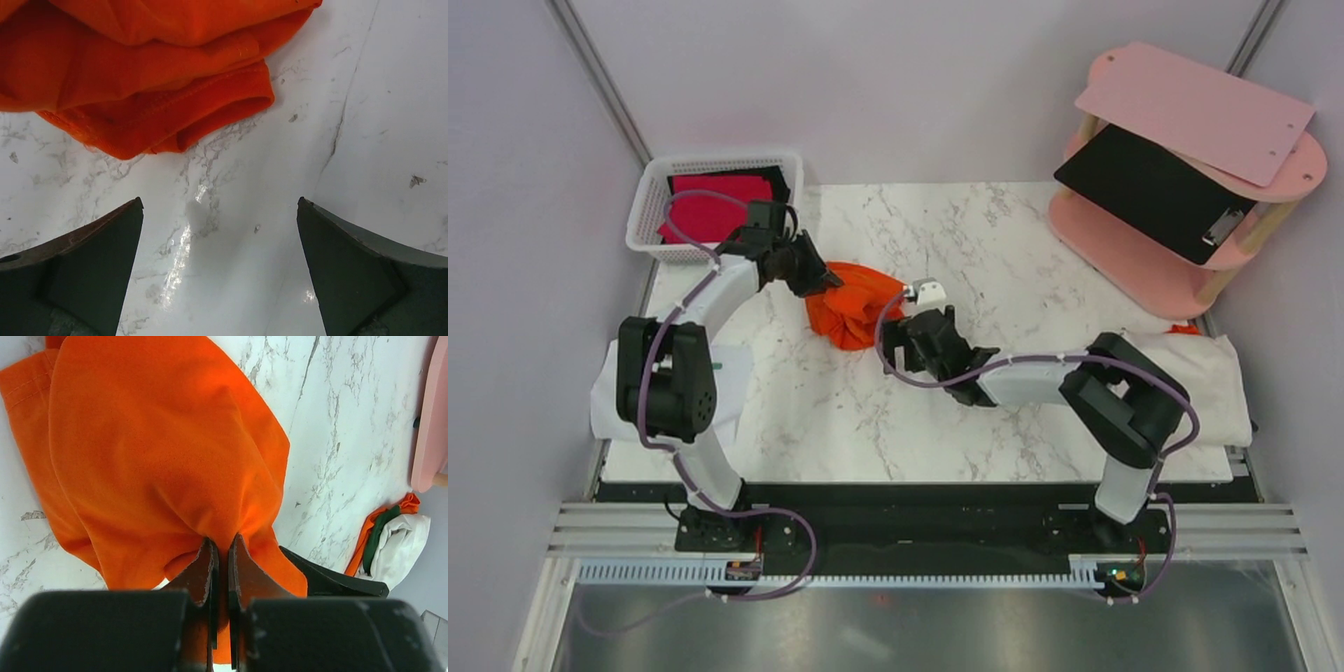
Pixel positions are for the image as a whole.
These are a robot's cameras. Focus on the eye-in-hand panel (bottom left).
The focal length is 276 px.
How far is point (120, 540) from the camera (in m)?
0.153
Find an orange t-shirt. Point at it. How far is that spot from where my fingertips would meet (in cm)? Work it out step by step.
Where the fingertips would meet: at (224, 539), depth ~ 14.9 cm
Orange t-shirt: at (161, 455), depth ~ 14.1 cm
Ahead = object depth - fingertip depth = 14.1 - 14.9 = -0.8 cm
Right of the fingertips ~ -3.3 cm
Down from the fingertips ~ -4.4 cm
Distance = sqrt(ahead**2 + right**2 + down**2) = sqrt((-0.8)**2 + (-3.3)**2 + (-4.4)**2) = 5.6 cm
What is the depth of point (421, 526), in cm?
61.0
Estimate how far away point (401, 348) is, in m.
0.389
